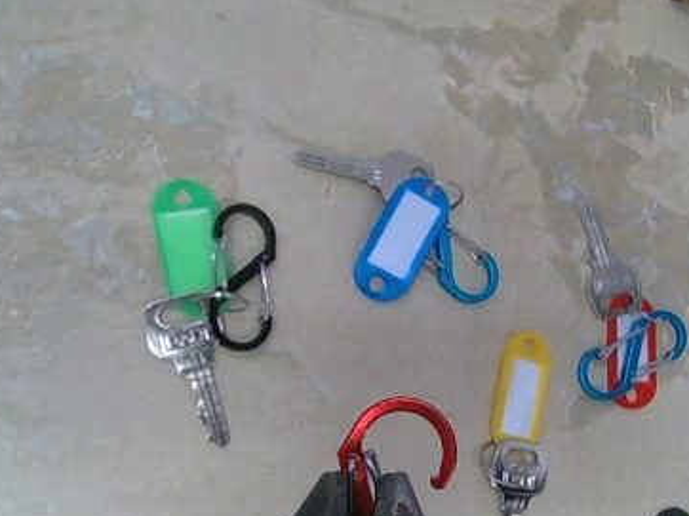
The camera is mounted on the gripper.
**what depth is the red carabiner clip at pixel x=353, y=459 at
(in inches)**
About 5.9 in.

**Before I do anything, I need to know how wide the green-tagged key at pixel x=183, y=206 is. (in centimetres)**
Approximately 1.8 cm.

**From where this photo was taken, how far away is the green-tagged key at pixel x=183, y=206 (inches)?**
About 9.9 in from the camera.

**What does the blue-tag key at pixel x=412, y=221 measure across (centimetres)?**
Something like 2.1 cm.

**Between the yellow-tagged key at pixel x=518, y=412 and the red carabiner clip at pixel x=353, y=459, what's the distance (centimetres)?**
About 14.9 cm.

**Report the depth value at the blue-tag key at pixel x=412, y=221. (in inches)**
Around 10.7 in.

